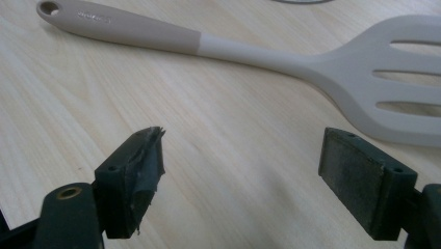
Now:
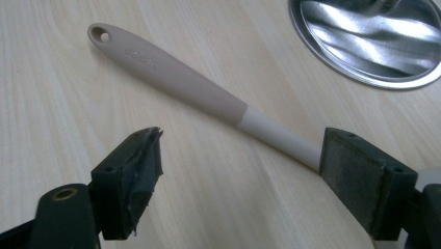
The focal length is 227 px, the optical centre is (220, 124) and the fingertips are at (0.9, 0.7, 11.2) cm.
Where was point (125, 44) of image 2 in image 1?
[75, 8]
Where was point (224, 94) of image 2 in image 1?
[177, 28]
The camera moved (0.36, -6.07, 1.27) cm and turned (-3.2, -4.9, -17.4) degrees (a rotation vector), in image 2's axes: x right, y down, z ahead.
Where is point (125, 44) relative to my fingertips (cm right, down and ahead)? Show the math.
Match in image 1: (75, 8)
Lens distortion: small
Without the rotation = (75, 8) rotated by (3.2, 4.9, 17.4) degrees = (138, -38)
Disparity in y = -38 − 44 = -82 px
Pixels from centre = -38 − 124 = -162 px
Depth = (focal length × move down − pixels from centre × move ahead) / disparity = (227 × (-6.07) − (-162) × 1.27) / (-82) = (-1377.89 − (-205.74)) / (-82) = -1172.15 / (-82) = 14.3 cm
Right of the camera = (x − centre x) × depth / focal length = (125 − 220) × 14.3 / 227 = -6.0 cm
Down from the camera = (y − centre y) × depth / focal length = (44 − 124) × 14.3 / 227 = -5.0 cm
From the fingertips = (right, down, depth) − fingertips = (-6.0, -5.0, 14.3) − (0.9, 0.7, 11.2) = (-6.9, -5.7, 3.1) cm
Is that point where the fingertips would close? no
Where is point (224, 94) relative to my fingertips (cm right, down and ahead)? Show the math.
Match in image 1: (177, 28)
Lens distortion: small
Without the rotation = (177, 28) rotated by (3.2, 4.9, 17.4) degrees = (229, 8)
Disparity in y = 8 − 94 = -86 px
Pixels from centre = 8 − 124 = -116 px
Depth = (focal length × move down − pixels from centre × move ahead) / disparity = (227 × (-6.07) − (-116) × 1.27) / (-86) = (-1377.89 − (-147.32)) / (-86) = -1230.57 / (-86) = 14.3 cm
Right of the camera = (x − centre x) × depth / focal length = (224 − 220) × 14.3 / 227 = 0.3 cm
Down from the camera = (y − centre y) × depth / focal length = (94 − 124) × 14.3 / 227 = -1.9 cm
From the fingertips = (right, down, depth) − fingertips = (0.3, -1.9, 14.3) − (0.9, 0.7, 11.2) = (-0.6, -2.6, 3.1) cm
Is that point where the fingertips would close? no
